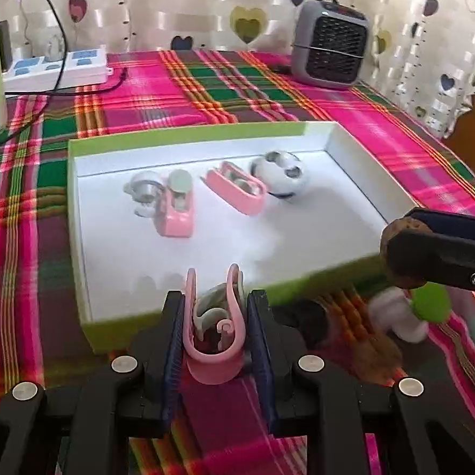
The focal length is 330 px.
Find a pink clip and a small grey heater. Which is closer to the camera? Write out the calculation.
Pink clip: at (228, 180), depth ≈ 23.7 cm
Small grey heater: at (329, 45), depth ≈ 40.7 cm
Depths: 23.7 < 40.7
Answer: pink clip
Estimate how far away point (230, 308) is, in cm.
11.1
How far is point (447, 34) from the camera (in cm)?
64.6
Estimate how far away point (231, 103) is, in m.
0.36
